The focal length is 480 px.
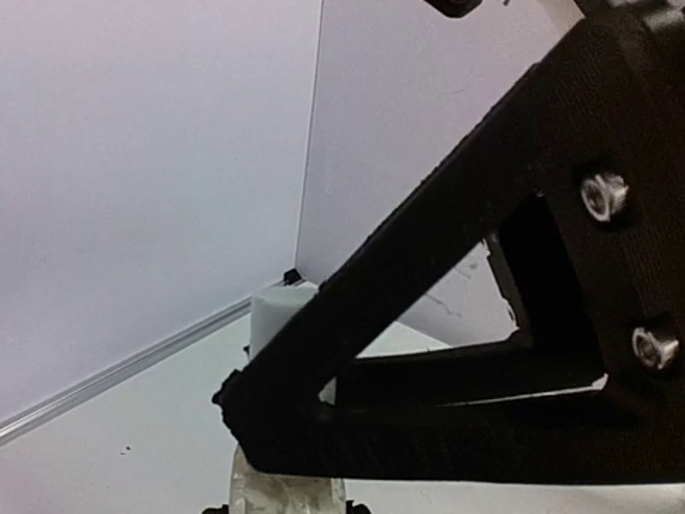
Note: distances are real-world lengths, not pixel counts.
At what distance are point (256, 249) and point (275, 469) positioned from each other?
0.738m

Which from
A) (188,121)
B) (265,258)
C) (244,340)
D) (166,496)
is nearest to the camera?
(166,496)

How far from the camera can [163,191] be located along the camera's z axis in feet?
1.905

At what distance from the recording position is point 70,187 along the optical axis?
1.509 feet

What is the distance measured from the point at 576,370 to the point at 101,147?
0.516 metres

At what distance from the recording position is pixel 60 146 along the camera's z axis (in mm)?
433

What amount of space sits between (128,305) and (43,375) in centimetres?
14.8

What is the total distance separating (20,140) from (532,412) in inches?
19.40

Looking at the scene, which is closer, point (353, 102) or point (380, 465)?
point (380, 465)

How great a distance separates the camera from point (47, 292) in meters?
0.473

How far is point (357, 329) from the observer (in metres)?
0.066

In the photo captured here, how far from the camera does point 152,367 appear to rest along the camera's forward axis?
58.7 centimetres

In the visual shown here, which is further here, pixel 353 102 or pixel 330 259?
pixel 330 259

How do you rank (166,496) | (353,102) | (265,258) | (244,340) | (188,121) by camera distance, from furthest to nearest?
(265,258), (353,102), (244,340), (188,121), (166,496)

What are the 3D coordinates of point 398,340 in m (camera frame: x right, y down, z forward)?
(0.087, 0.128, 0.733)

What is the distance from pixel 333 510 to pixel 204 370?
0.566 meters

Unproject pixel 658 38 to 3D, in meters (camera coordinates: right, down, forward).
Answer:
(0.039, -0.026, 0.046)

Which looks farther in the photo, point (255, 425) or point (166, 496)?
point (166, 496)

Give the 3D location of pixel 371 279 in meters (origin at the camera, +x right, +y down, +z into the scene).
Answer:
(0.004, 0.003, 0.064)

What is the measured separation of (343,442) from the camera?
0.224ft

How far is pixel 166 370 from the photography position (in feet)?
1.929

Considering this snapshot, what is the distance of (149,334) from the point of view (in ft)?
2.095

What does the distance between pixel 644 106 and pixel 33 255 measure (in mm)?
541
